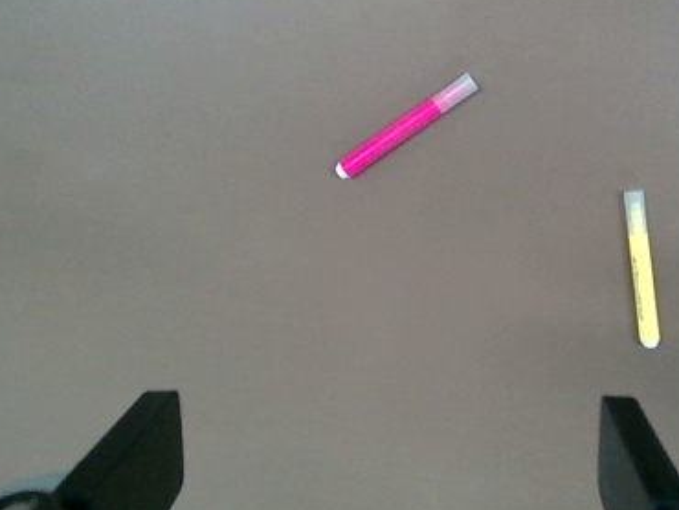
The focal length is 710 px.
Describe the move, relative to the hand, that would put the fingertips at the magenta pen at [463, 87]. Measure in meters. Just the number. Positive means right and up and forward.
0.029, 0.065, 0.421
